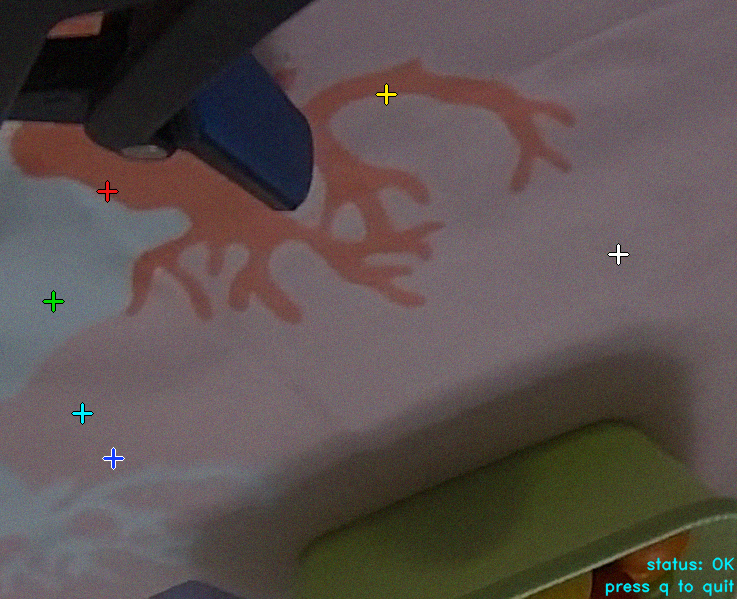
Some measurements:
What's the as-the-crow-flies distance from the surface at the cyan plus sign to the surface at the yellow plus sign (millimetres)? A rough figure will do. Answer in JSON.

{"estimate_mm": 112}

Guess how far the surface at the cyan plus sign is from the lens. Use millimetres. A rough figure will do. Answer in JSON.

{"estimate_mm": 211}

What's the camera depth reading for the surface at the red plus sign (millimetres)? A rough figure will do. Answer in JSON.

{"estimate_mm": 171}

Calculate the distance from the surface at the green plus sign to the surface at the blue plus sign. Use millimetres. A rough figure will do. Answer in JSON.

{"estimate_mm": 60}

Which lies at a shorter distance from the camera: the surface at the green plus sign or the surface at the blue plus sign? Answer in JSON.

{"estimate": "surface at the green plus sign"}

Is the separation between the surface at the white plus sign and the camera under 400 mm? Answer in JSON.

{"estimate": true}

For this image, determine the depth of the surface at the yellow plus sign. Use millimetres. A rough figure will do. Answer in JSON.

{"estimate_mm": 173}

